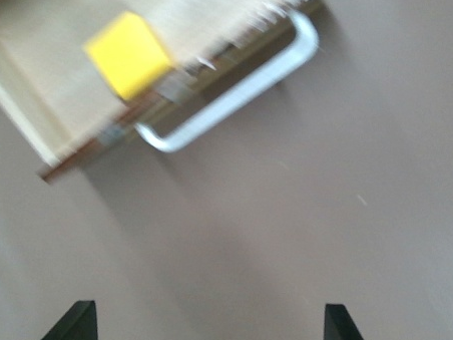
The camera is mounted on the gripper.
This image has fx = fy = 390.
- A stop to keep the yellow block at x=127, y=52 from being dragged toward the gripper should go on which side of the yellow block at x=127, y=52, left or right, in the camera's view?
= right
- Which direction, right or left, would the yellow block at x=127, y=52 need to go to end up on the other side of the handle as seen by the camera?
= right
